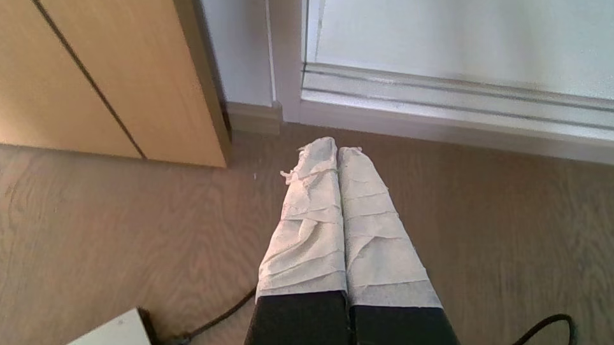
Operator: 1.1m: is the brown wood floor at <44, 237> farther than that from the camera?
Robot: nope
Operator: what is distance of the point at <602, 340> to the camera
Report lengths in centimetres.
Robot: 68.9cm
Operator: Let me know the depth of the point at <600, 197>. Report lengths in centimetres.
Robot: 80.1cm
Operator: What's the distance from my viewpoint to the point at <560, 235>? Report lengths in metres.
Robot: 0.766m
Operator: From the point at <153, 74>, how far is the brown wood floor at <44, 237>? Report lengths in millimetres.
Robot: 422mm
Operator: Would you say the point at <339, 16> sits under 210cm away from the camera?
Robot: yep
